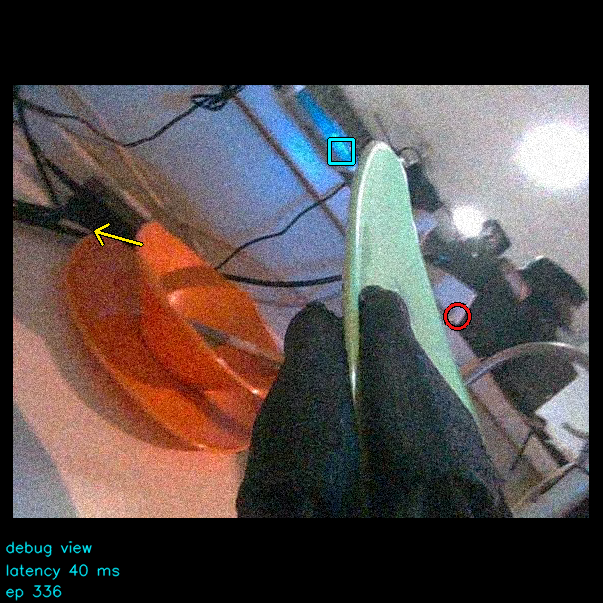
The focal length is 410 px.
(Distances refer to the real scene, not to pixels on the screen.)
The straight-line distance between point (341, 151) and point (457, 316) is 283 mm.
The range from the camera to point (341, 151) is 433 mm.
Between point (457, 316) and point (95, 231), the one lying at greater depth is point (457, 316).
